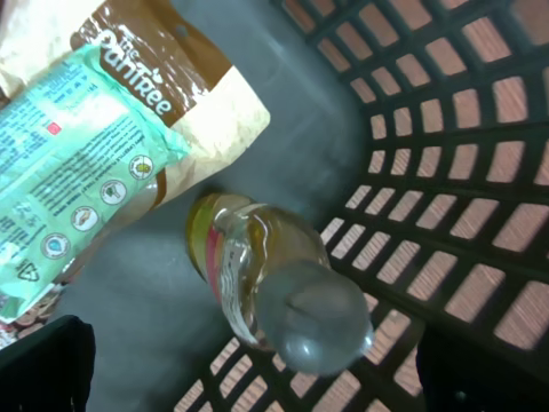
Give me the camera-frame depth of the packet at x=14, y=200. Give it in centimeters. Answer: Approx. 17.7 centimeters.
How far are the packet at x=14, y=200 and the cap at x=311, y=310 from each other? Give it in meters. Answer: Approx. 0.154 meters.
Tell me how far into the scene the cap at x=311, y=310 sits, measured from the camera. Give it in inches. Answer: Approx. 4.0 inches.
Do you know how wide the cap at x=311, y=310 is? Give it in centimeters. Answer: Approx. 3.0 centimeters.
